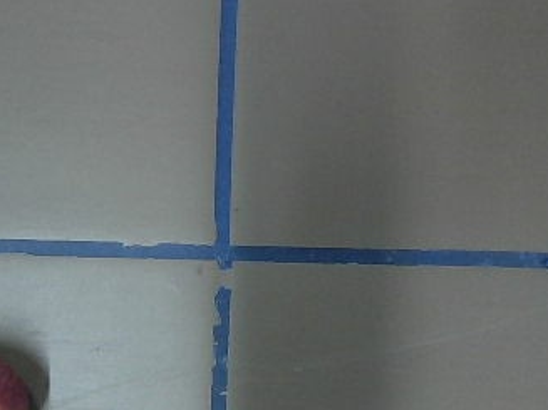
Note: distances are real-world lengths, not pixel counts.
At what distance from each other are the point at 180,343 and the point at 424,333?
154mm

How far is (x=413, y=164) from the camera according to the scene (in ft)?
1.622

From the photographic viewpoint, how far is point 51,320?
0.478 m

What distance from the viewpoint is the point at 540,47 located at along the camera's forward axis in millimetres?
499

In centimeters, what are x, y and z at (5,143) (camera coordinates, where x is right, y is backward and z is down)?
(-16.5, -46.9, -3.9)

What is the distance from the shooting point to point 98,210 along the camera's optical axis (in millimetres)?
477

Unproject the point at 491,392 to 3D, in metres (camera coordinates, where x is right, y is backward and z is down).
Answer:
(0.138, -0.507, 0.120)

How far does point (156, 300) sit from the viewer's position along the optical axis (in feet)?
1.586

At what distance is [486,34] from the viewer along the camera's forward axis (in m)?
0.495

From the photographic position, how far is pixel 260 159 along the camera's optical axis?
486 millimetres

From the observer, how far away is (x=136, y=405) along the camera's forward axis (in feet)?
1.592

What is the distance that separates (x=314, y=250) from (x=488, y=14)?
17.3 cm

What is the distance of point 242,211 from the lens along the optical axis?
48.6 cm

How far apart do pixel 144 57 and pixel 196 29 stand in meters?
0.035

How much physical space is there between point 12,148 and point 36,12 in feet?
0.270

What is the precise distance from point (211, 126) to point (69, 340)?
16.2cm

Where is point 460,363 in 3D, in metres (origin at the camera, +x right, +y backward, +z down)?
(0.117, -0.504, 0.101)

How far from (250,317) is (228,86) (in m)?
0.144
